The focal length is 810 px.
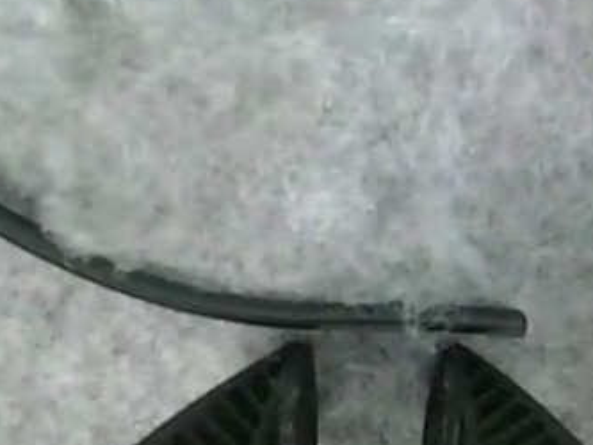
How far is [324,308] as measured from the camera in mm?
125

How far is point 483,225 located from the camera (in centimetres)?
12.5

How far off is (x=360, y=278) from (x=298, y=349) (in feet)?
0.048

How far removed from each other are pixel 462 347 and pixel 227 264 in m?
0.039

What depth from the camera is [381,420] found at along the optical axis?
13.0 cm

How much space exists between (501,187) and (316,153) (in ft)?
0.097

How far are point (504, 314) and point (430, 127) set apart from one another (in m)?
0.032

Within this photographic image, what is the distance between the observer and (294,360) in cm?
11.8

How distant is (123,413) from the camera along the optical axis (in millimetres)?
128

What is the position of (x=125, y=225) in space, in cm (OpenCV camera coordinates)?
(-2.5, 0.0, 12.3)

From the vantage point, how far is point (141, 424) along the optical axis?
0.421 feet

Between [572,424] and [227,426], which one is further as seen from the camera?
[572,424]

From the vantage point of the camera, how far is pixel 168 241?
0.123 meters

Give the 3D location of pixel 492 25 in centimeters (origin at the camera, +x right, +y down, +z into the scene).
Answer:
(2.9, -2.9, 12.0)

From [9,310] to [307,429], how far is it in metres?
0.048

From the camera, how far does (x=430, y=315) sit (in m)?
0.127

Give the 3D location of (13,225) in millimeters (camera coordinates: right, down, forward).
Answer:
(-41, 0, 120)

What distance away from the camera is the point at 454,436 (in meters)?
0.110
